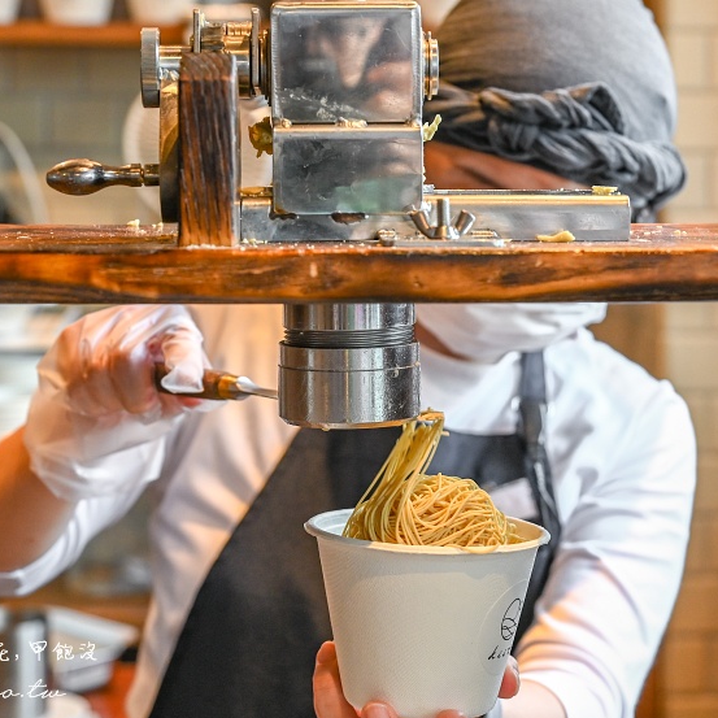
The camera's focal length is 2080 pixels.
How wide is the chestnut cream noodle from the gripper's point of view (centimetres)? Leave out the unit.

7.6

